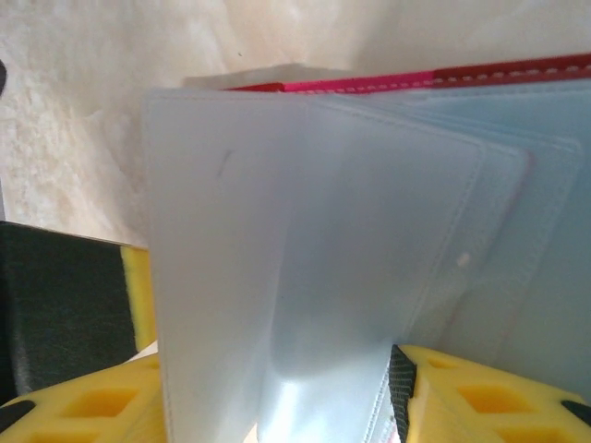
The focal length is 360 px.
camera to the spot at (573, 156) distance pls
[A] 10 centimetres [B] 5 centimetres [C] 4 centimetres [D] 7 centimetres
Answer: [D] 7 centimetres
camera to the spot at (118, 60) distance pls
[A] 18 centimetres [B] 32 centimetres [C] 10 centimetres [D] 59 centimetres
Answer: [A] 18 centimetres
camera to the spot at (404, 114) distance pls
[A] 6 centimetres [B] 9 centimetres
Answer: [B] 9 centimetres
camera to the spot at (523, 281) distance pls
[A] 13 centimetres [B] 5 centimetres [C] 21 centimetres [D] 8 centimetres
Answer: [D] 8 centimetres
